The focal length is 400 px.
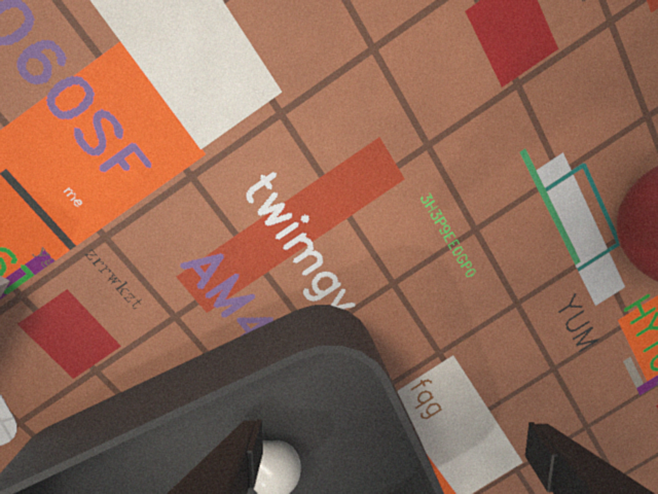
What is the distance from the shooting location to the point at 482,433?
0.806ft

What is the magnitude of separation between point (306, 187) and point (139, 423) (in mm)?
131

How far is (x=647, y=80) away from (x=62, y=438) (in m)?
0.342

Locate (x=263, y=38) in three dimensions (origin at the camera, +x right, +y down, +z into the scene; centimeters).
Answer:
(-2.9, -9.4, 17.8)

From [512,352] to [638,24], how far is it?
180mm

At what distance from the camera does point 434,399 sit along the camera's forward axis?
0.236 meters

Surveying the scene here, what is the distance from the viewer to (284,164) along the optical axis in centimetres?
19.3

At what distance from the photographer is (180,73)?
17.8cm

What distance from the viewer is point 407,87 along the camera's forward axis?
7.46 inches

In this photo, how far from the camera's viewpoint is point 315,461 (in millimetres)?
235

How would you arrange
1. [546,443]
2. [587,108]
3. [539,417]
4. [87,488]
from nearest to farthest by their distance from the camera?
1. [546,443]
2. [587,108]
3. [87,488]
4. [539,417]

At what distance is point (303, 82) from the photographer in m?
0.184

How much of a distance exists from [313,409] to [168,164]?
15.3cm

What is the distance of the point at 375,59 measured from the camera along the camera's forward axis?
185mm

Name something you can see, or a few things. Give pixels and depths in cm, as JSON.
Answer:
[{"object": "bulb", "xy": [278, 468], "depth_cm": 20.5}]

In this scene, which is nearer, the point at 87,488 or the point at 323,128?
the point at 323,128

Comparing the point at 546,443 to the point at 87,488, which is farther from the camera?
the point at 87,488

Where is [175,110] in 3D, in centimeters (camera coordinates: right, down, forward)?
(-7.1, -6.3, 18.2)
